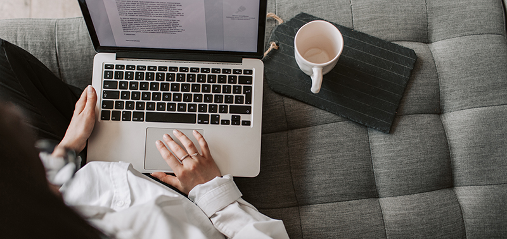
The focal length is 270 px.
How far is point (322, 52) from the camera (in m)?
0.650
